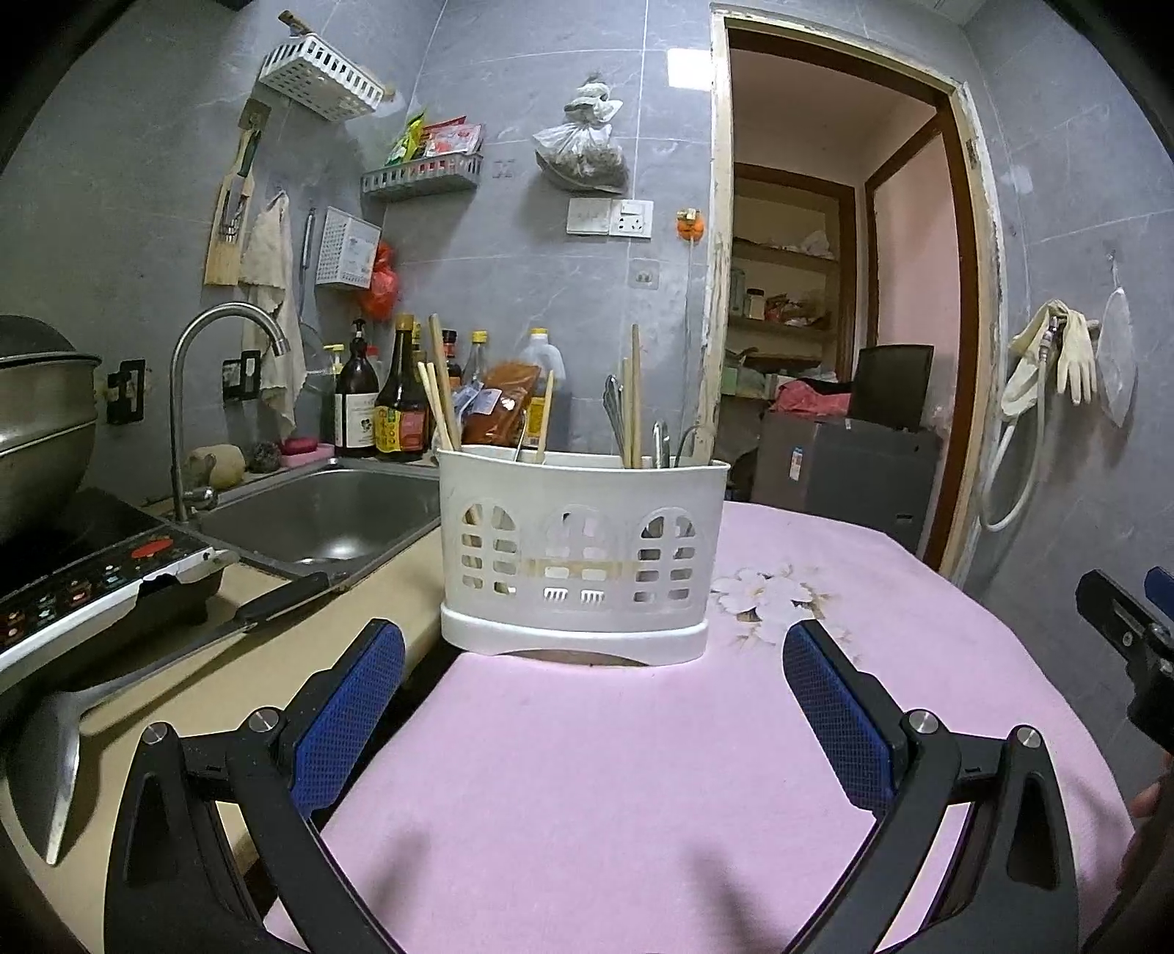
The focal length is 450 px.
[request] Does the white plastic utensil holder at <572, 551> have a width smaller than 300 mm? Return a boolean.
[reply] true
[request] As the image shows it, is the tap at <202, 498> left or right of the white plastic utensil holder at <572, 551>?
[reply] left
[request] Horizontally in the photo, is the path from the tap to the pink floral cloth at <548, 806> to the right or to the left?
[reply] right
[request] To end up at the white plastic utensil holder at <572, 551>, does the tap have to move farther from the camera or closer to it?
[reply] closer
